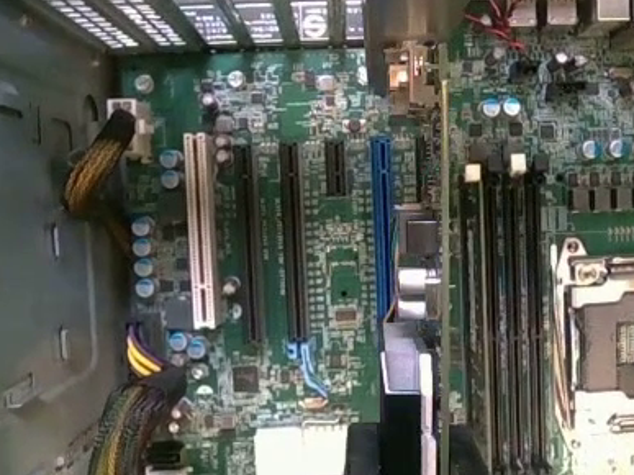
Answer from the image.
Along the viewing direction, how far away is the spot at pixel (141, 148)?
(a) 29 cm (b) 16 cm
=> (a) 29 cm
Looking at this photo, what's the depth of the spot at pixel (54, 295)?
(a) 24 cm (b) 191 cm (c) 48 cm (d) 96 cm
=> (a) 24 cm
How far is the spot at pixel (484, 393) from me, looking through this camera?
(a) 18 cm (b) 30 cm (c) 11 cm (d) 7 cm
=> (b) 30 cm
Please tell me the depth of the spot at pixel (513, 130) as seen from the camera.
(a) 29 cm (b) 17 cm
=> (a) 29 cm
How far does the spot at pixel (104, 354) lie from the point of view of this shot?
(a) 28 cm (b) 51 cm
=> (a) 28 cm
